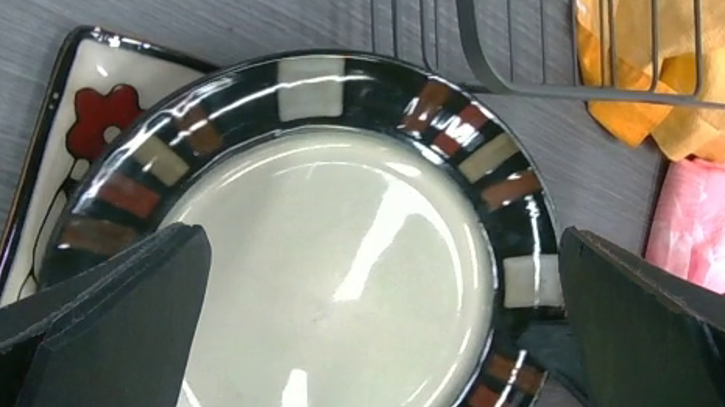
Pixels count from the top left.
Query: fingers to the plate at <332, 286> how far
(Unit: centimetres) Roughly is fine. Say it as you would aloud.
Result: thirteen centimetres
